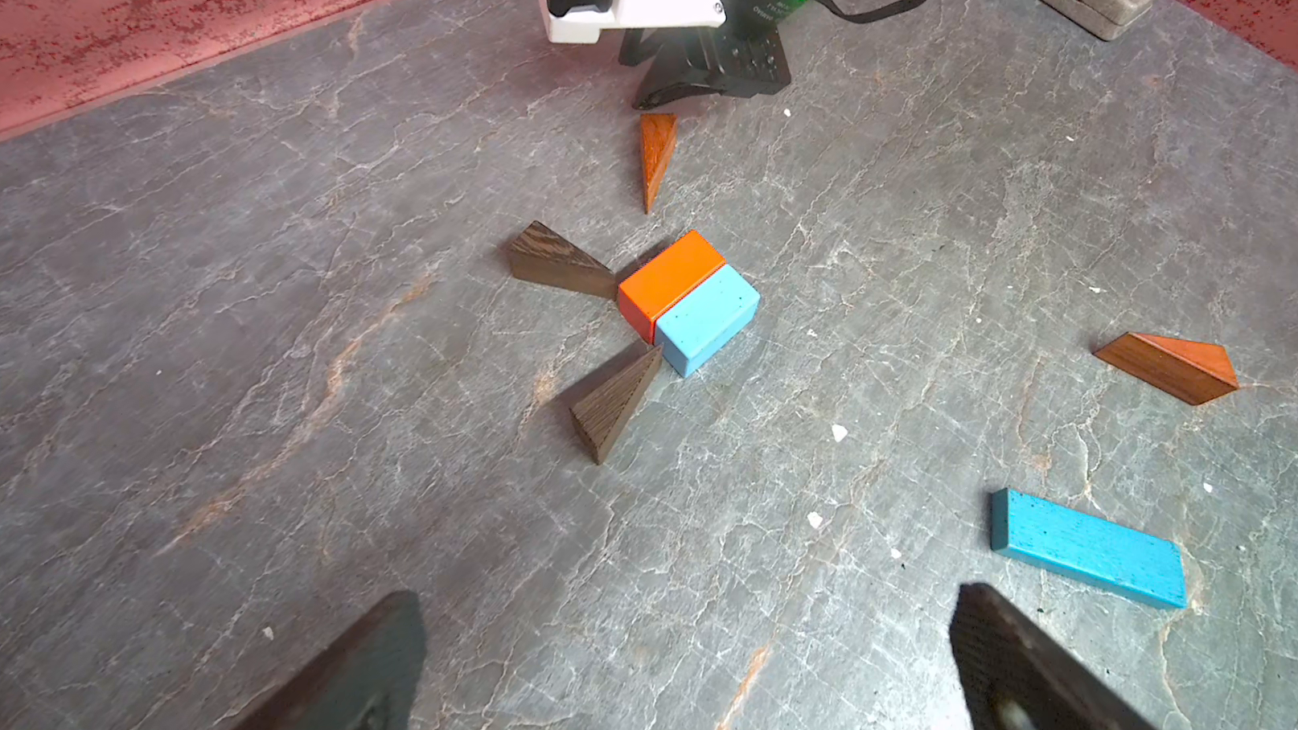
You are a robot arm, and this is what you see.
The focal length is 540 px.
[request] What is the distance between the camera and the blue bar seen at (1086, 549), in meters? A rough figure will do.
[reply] Estimated at 0.28 meters.
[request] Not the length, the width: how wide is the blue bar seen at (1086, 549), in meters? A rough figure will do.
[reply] About 0.03 meters.
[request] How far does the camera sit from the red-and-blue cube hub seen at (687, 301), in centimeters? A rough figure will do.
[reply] About 31 centimeters.
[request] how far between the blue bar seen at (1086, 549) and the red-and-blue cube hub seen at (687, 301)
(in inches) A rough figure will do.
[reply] Estimated: 9 inches.
